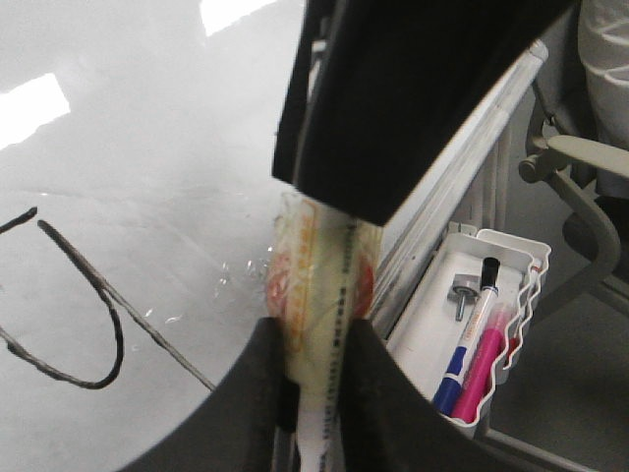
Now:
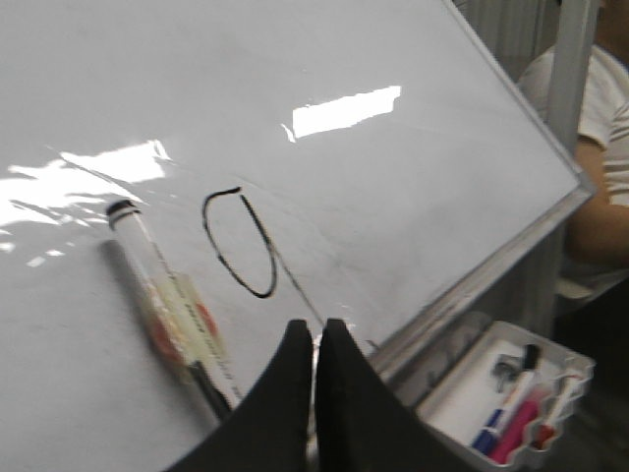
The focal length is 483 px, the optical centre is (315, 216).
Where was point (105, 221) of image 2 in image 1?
out of view
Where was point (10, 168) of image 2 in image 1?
out of view
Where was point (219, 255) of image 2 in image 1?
[9, 344]
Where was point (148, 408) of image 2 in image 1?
out of view
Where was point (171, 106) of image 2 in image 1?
out of view
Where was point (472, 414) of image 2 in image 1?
[433, 354]
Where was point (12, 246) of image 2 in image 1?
out of view
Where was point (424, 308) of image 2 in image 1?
hidden
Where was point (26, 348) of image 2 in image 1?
out of view
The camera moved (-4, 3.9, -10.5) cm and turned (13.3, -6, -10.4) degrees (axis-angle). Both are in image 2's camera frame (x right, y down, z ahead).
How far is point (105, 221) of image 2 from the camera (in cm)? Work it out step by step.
In image 1: out of view, so can't triangulate
Depth ~ 23.5 cm
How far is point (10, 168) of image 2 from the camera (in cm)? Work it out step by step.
In image 1: out of view, so can't triangulate
Depth ~ 22.3 cm
